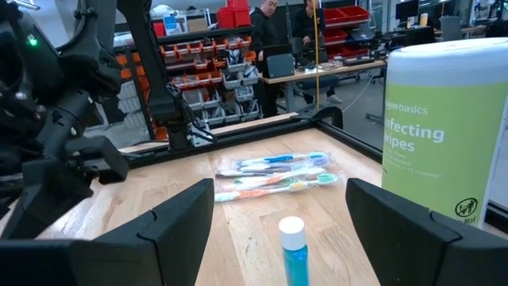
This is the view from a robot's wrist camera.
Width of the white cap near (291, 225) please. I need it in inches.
Roughly 0.8 inches.
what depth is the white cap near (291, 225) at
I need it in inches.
Around 8.9 inches.
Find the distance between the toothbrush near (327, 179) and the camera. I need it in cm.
Roughly 43.9 centimeters from the viewpoint.
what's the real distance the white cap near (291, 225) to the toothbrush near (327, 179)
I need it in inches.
It's about 9.1 inches.
